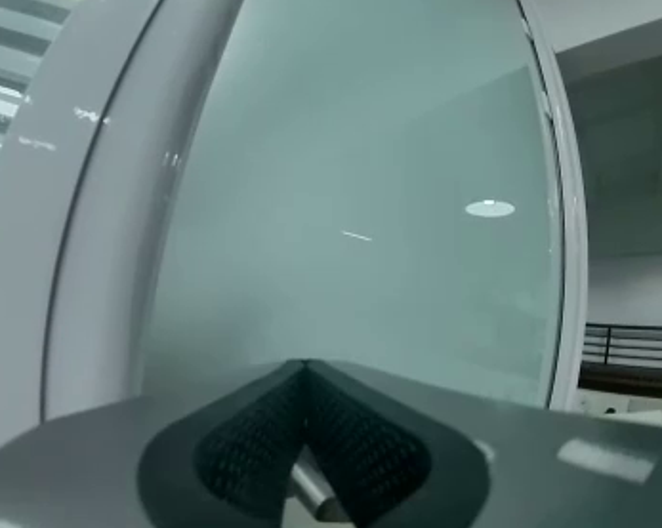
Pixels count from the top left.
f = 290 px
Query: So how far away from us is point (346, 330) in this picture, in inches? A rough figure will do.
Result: 8 inches
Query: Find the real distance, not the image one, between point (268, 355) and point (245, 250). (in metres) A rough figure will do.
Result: 0.06 metres
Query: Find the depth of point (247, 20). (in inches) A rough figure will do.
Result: 6 inches
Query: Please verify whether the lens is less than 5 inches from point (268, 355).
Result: No
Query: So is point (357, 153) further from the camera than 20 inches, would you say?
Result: No
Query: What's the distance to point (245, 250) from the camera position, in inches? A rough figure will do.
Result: 6 inches
